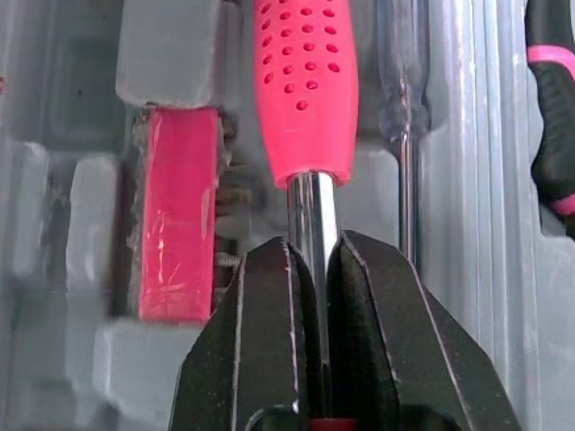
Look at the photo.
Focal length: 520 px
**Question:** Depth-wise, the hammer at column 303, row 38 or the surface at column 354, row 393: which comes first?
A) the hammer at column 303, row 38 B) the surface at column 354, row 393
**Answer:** B) the surface at column 354, row 393

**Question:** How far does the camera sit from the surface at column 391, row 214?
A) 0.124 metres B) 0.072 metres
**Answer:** A) 0.124 metres

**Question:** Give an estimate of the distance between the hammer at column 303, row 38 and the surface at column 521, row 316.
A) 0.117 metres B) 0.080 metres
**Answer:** B) 0.080 metres

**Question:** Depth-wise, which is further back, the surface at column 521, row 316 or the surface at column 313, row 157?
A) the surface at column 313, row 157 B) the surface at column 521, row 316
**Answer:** B) the surface at column 521, row 316

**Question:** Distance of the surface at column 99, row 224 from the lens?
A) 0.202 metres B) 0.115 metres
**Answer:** B) 0.115 metres

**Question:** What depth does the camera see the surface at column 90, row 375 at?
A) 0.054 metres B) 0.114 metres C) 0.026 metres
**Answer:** B) 0.114 metres

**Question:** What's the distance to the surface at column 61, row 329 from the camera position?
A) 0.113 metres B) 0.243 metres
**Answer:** A) 0.113 metres

